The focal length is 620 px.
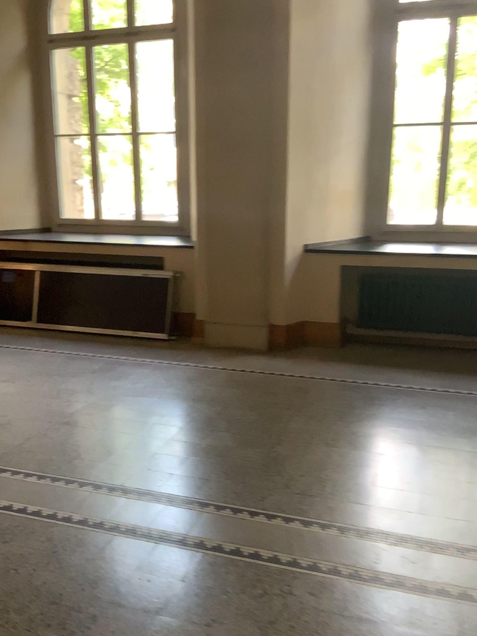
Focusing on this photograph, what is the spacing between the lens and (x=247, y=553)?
251 centimetres

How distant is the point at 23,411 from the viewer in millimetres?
4047

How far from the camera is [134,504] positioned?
2.89m

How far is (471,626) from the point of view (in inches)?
82.6

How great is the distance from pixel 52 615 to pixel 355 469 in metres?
1.70

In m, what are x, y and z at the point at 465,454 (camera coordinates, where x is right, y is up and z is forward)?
(1.25, -0.76, 3.42)

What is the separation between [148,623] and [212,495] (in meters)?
0.92

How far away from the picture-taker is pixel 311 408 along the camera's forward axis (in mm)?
4157

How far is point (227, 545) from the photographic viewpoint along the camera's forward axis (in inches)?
101

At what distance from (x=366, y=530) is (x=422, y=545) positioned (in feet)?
0.77

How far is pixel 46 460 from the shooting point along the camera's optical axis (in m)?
3.34

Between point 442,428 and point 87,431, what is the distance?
2.15 m

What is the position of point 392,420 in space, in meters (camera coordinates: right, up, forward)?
(0.98, -0.65, 3.94)

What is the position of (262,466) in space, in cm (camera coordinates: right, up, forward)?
(13, -79, 330)

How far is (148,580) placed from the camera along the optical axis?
2.34 m

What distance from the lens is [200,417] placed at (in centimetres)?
400
